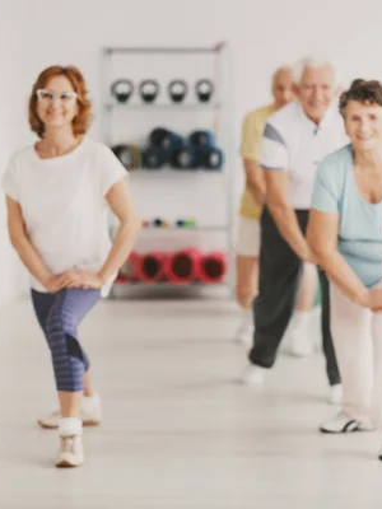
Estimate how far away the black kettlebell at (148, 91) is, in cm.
953.1
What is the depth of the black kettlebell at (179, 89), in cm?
953.1
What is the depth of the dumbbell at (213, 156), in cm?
940.6
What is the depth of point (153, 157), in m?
9.430
